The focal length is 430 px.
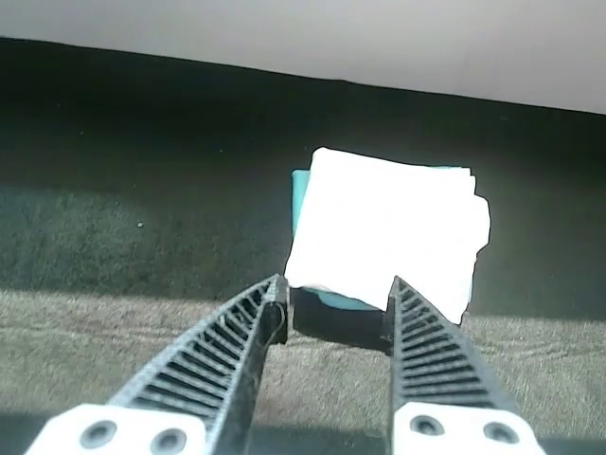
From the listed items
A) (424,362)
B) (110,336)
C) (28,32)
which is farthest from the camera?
(28,32)

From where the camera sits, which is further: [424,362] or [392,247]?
[392,247]

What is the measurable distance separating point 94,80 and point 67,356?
0.991 ft

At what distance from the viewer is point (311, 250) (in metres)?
0.361

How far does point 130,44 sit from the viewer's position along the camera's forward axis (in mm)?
482

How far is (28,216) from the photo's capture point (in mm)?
403

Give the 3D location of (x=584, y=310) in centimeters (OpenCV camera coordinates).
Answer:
(28.0, 8.7, 42.3)

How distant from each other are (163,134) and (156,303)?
18.6cm

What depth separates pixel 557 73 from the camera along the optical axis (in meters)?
0.474

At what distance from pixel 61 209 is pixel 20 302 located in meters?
0.091

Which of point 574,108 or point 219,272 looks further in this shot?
point 574,108

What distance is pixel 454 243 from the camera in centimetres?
37.9

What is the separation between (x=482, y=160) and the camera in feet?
1.613

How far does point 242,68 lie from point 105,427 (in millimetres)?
492

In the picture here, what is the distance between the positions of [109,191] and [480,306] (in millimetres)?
376

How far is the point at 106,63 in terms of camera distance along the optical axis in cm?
49.7

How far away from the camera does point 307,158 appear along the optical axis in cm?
46.8

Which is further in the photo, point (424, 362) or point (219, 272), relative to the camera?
point (219, 272)

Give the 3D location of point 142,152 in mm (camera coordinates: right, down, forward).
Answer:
(-162, -72, 449)

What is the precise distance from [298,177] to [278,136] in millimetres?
76

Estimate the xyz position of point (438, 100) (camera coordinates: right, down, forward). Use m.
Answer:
(0.171, -0.147, 0.526)

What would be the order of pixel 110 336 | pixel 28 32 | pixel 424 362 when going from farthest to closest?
1. pixel 28 32
2. pixel 110 336
3. pixel 424 362

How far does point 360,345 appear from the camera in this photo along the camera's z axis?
0.384 meters
